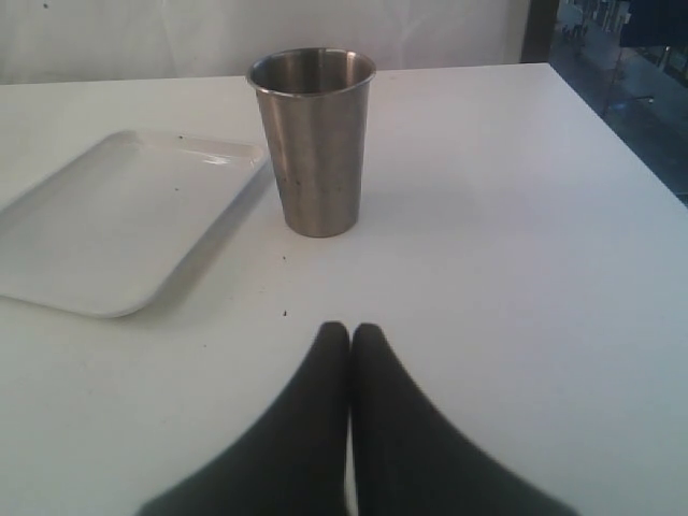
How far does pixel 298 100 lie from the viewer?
0.33m

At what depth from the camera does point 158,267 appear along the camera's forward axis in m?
0.39

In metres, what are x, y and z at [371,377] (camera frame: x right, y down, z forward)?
(0.005, 0.024, 0.090)

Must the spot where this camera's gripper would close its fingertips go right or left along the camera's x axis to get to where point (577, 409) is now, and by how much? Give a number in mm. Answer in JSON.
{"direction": "right", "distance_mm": 123}

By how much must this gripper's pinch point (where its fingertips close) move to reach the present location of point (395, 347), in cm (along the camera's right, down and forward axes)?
(3.0, 3.4, 20.1)

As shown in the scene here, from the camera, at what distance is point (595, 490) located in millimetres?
247

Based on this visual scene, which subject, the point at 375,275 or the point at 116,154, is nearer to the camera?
the point at 375,275

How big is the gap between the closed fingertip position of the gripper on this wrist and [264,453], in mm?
53

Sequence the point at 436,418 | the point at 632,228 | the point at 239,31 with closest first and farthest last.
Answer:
1. the point at 436,418
2. the point at 632,228
3. the point at 239,31

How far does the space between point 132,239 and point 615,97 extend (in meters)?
2.43

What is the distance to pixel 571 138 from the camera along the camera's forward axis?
0.54m

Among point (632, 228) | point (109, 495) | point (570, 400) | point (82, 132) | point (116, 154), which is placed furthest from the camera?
point (82, 132)

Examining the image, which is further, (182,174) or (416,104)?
(416,104)

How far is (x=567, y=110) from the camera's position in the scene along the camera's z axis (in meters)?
0.60

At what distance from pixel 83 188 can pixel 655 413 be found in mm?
470

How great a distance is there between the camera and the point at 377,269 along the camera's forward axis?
0.38 meters

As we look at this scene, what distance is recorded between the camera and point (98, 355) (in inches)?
12.77

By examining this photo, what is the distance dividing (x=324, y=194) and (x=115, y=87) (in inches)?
18.12

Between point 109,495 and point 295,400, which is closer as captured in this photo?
point 295,400

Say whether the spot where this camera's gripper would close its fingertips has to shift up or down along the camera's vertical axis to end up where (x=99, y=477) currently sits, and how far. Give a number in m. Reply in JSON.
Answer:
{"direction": "down", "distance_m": 0.084}

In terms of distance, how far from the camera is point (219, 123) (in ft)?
1.97

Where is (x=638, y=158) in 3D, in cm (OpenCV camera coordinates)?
(27.7, -7.3, 50.2)

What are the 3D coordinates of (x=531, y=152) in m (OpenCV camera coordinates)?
(0.184, -0.082, 0.520)

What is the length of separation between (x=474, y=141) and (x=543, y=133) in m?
0.07

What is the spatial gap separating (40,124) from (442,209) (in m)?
0.47

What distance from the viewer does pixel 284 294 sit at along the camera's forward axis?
0.36 m

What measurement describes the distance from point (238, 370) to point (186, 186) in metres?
0.23
